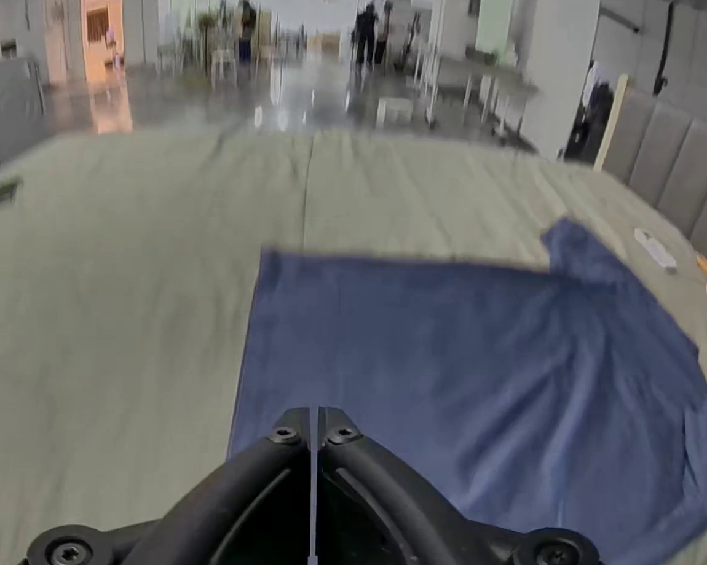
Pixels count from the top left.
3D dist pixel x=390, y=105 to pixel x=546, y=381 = 3.21 m
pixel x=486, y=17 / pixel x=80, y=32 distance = 7.02 m
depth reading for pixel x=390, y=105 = 3.02 m
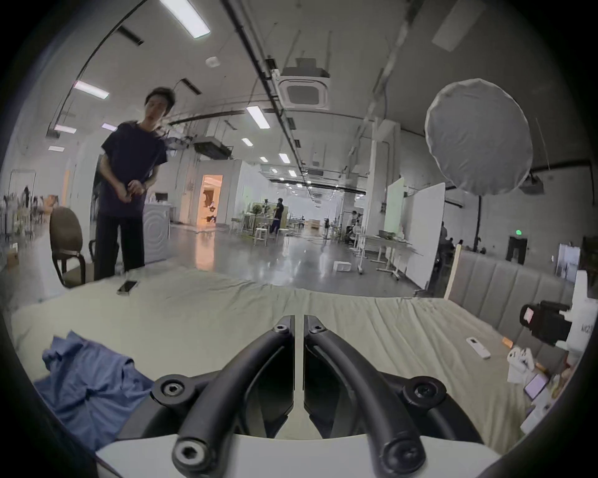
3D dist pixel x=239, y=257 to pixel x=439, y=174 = 7.81 m
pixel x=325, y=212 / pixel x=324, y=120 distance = 3.69 m
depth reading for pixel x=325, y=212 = 7.17 m
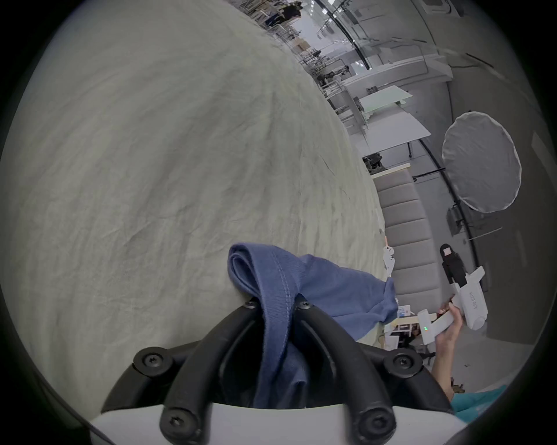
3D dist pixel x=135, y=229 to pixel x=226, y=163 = 0.08 m
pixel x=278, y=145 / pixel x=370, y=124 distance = 3.94 m
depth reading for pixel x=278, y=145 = 0.19 m
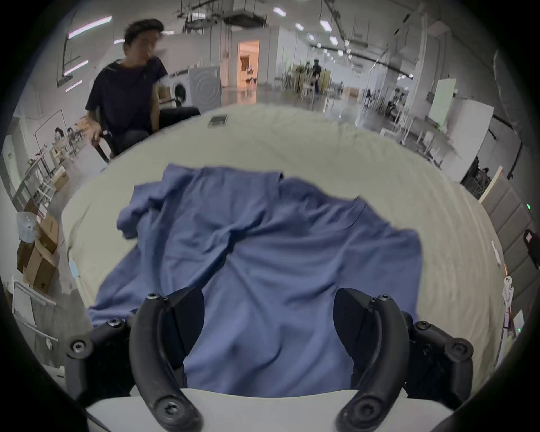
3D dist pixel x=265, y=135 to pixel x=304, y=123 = 0.24 m
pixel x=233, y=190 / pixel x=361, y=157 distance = 0.40 m
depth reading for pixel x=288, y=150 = 0.39 m
